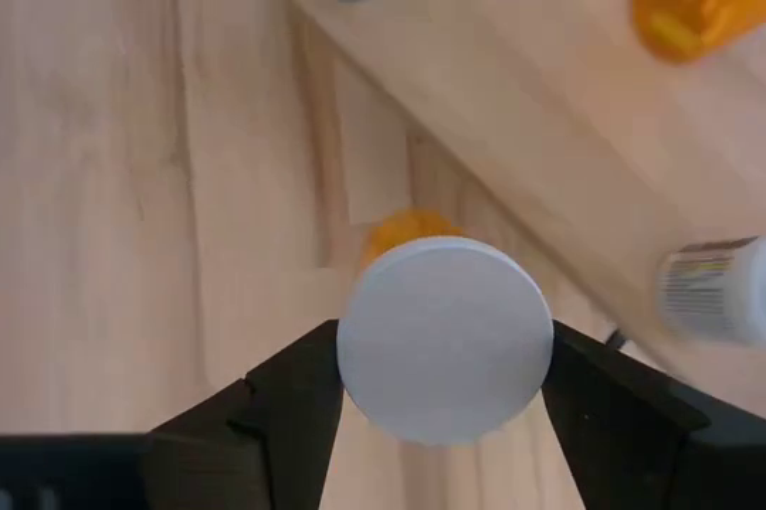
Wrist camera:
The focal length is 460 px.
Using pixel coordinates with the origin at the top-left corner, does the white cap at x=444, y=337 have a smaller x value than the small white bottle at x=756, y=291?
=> yes
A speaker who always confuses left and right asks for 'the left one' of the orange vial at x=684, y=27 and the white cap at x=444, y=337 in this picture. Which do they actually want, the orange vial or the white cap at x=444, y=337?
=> the orange vial
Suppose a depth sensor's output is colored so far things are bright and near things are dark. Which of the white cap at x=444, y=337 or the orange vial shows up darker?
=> the white cap
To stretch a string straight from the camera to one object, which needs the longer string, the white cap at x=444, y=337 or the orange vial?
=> the orange vial
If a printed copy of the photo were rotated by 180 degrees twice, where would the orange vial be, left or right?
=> right
